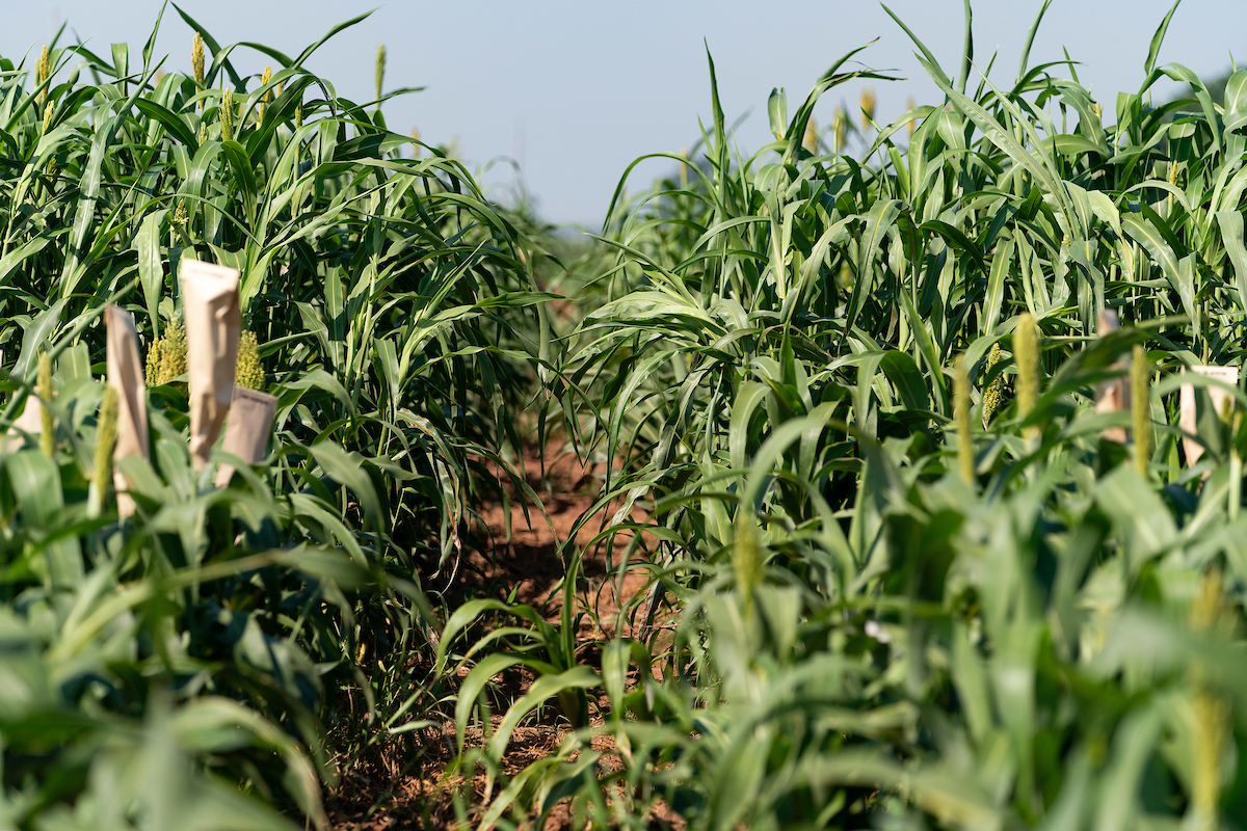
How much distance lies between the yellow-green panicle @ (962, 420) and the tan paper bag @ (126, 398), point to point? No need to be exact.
1.4 m
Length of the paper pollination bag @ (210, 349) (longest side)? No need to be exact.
0.4 m
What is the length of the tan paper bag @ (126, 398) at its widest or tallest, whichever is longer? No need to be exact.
0.3 m
